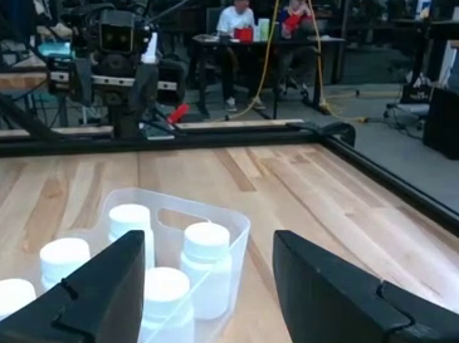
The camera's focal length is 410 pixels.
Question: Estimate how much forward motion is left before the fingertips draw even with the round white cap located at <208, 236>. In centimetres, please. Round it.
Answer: For the fingertips to be even with the round white cap located at <208, 236>, the arm must advance 19 centimetres.

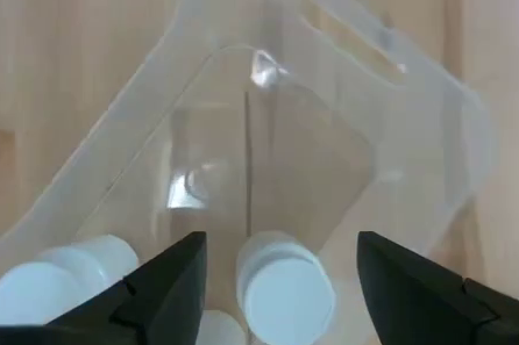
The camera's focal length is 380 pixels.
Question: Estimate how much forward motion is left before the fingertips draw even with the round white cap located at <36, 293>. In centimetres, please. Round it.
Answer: For the fingertips to be even with the round white cap located at <36, 293>, the arm must advance 2 centimetres.

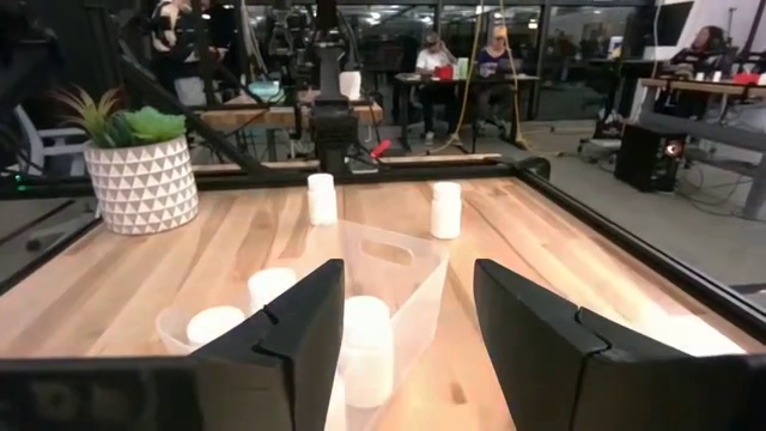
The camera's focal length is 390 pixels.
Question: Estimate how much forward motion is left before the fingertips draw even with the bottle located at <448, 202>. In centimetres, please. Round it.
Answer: For the fingertips to be even with the bottle located at <448, 202>, the arm must advance 39 centimetres.

